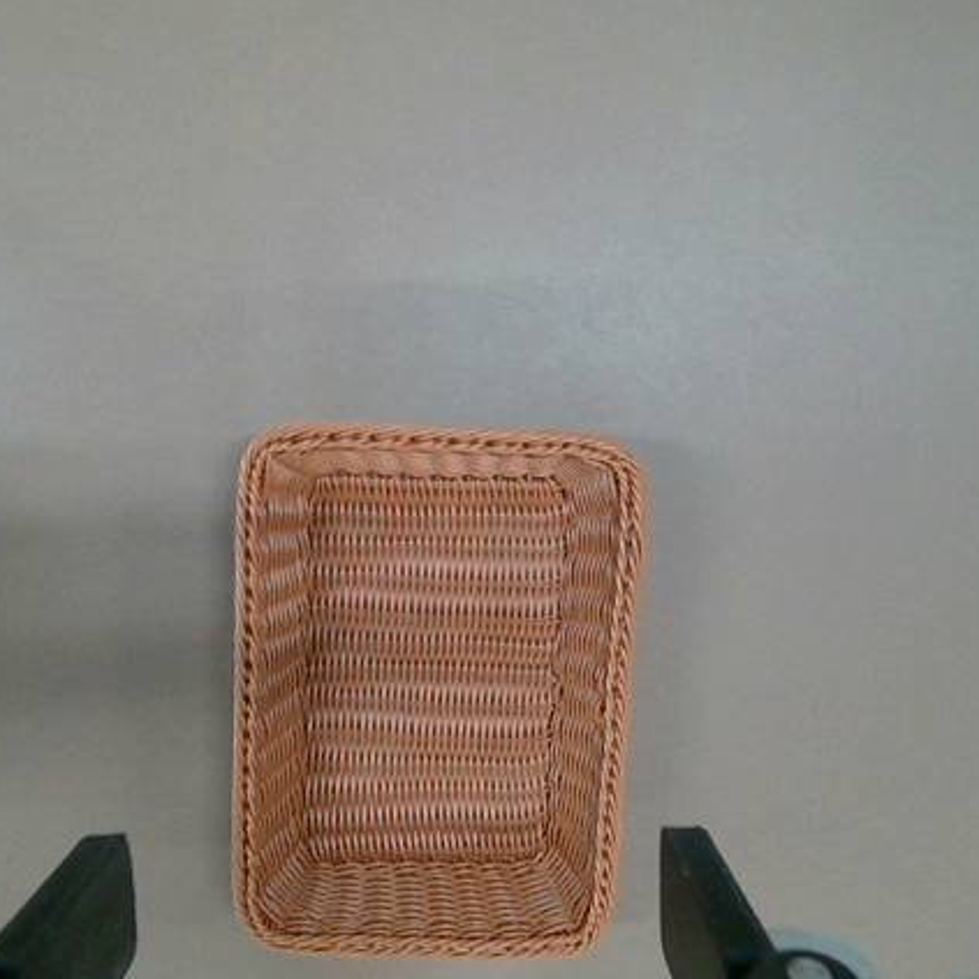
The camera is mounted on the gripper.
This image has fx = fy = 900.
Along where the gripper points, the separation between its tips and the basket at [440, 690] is 42.8 cm.
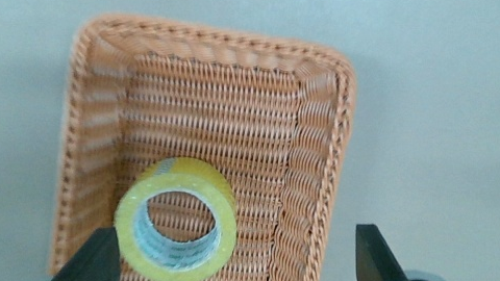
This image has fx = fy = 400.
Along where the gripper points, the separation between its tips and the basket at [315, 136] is 20.7 cm.
